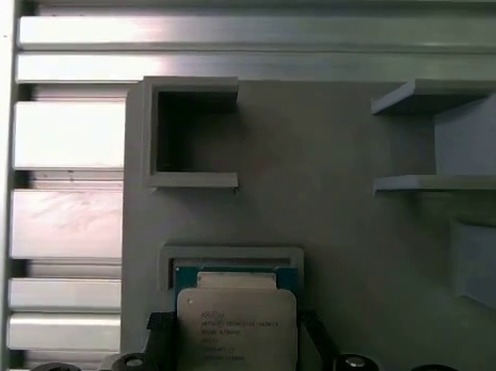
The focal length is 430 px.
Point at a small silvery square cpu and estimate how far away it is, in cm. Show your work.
Position in the image: (236, 341)
Opposite edges: (179, 339), (297, 339)
Size in the image = 297 - 179 = 118 px
Physical size ≈ 4.1 cm
Distance from the camera = focal length * physical size / size in the image = 430 * 4.1 / 118 = 14.9 cm
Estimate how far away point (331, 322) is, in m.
0.178
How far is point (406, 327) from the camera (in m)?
0.178
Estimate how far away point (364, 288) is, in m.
0.179
